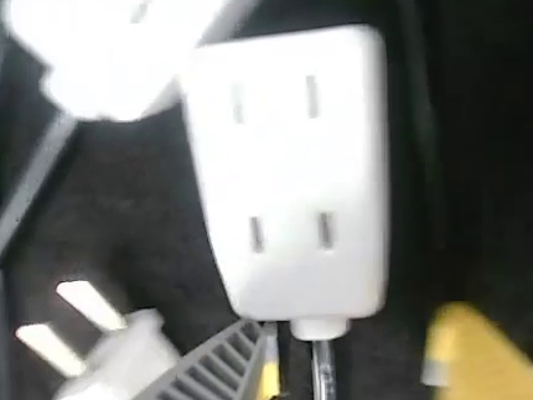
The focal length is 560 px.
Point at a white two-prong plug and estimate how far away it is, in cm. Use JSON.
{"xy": [132, 353], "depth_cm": 12.6}
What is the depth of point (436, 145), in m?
0.106
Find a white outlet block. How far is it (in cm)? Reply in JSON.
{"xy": [285, 110], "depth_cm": 9.8}
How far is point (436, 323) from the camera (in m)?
0.119
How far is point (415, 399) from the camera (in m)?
0.127
